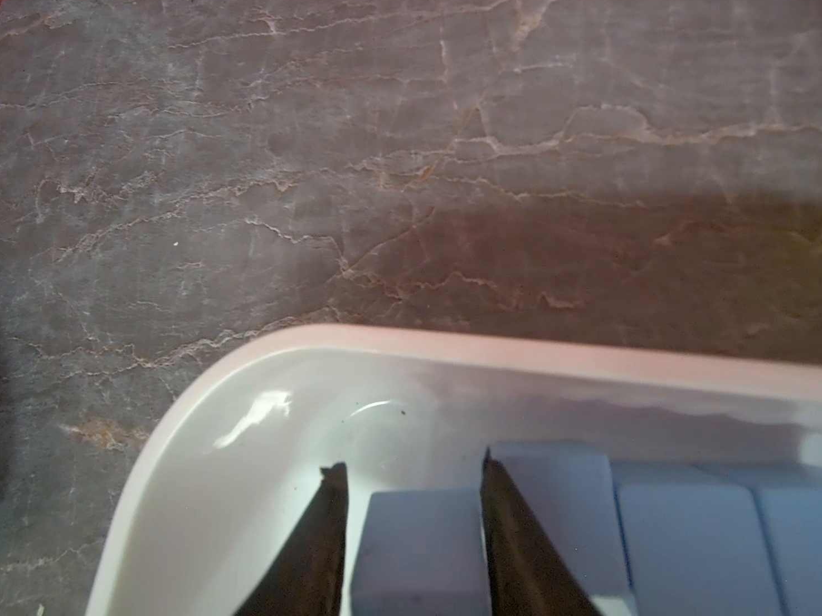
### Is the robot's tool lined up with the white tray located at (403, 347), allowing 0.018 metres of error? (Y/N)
N

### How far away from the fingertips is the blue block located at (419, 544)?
I'd put it at 17 millimetres.

